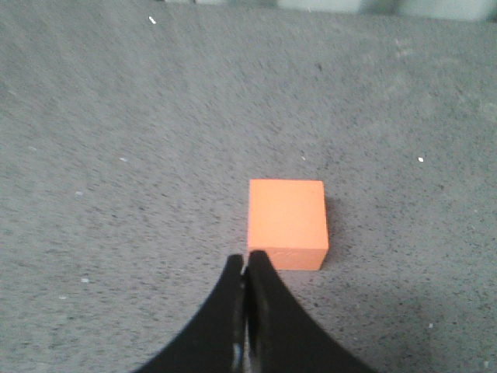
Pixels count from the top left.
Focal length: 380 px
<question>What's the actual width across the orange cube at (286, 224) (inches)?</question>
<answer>about 2.5 in</answer>
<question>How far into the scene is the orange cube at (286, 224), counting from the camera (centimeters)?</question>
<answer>about 30.1 cm</answer>
